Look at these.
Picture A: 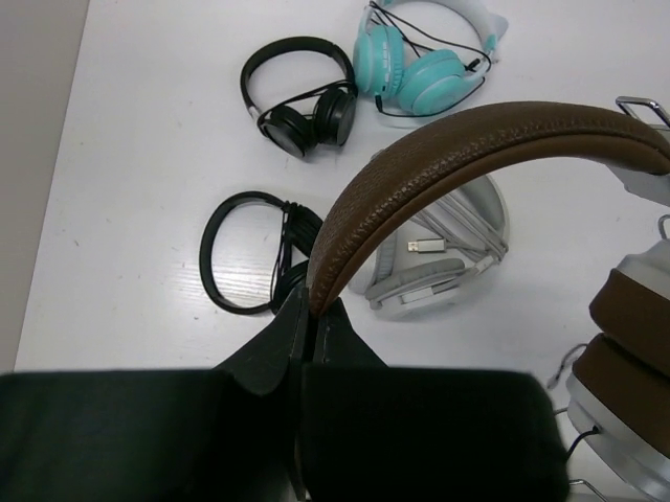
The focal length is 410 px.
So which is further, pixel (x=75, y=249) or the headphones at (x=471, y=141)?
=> Pixel (x=75, y=249), it's more distant.
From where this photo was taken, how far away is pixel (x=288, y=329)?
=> Approximately 104 mm.
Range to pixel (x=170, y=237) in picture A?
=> Its depth is about 523 mm.
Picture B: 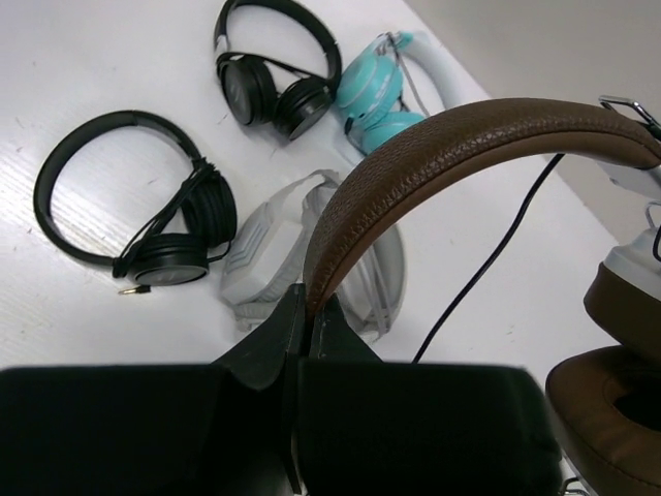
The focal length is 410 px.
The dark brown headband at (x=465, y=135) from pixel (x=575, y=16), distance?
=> Estimated: 513 mm.
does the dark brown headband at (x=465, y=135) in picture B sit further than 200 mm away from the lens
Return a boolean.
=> False
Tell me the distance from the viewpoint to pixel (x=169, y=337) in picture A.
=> The camera is 506 mm from pixel (x=169, y=337) in picture A.
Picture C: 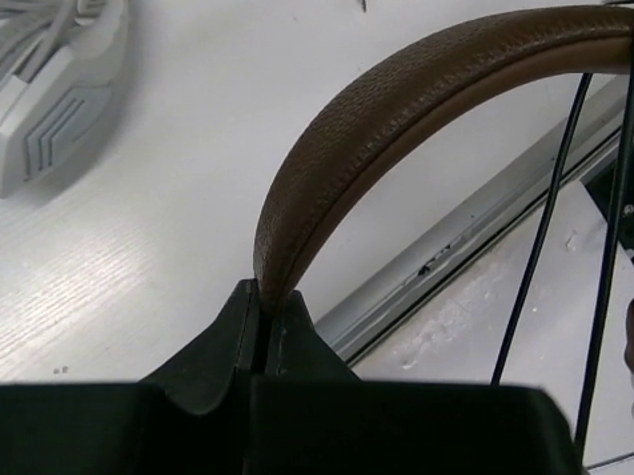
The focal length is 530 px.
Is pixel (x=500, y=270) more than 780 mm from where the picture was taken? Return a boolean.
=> False
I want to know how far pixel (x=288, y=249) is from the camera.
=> Approximately 113 mm.
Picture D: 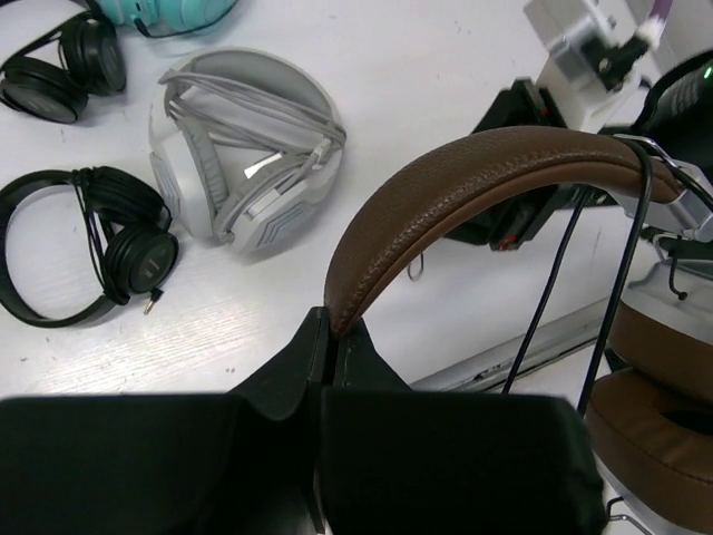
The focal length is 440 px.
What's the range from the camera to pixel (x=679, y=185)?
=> 127 mm from the camera.
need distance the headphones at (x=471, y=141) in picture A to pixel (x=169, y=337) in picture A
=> About 486 mm, straight-line.
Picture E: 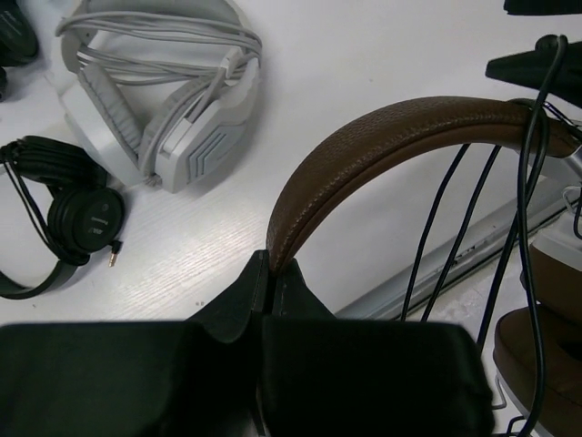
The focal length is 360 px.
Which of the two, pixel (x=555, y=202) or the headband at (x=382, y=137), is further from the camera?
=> Pixel (x=555, y=202) is further.
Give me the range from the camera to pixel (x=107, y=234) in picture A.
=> Roughly 522 mm.
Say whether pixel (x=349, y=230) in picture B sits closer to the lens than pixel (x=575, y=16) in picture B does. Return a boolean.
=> True
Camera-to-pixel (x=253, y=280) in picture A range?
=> Approximately 516 mm.
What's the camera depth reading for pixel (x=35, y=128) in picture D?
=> Estimated at 447 mm.
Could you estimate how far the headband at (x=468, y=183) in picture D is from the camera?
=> About 105 mm.
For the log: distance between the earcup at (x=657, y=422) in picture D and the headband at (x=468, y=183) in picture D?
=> The distance is about 129 mm.
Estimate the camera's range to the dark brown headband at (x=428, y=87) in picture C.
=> It's roughly 108 mm from the lens.
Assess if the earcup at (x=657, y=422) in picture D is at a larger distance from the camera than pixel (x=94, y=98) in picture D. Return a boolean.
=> False
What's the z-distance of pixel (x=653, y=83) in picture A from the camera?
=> It's 562 mm away.
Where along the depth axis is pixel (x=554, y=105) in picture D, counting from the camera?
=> Depth: 252 mm.
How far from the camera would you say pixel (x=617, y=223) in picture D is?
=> The camera is 578 mm from pixel (x=617, y=223) in picture D.
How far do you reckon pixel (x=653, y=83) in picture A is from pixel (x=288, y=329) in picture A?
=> Somewhere around 692 mm.
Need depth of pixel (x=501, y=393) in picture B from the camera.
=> It's about 33 mm away.
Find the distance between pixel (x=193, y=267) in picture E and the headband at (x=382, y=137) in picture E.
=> Somewhere around 307 mm.
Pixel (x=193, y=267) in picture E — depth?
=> It's 378 mm away.
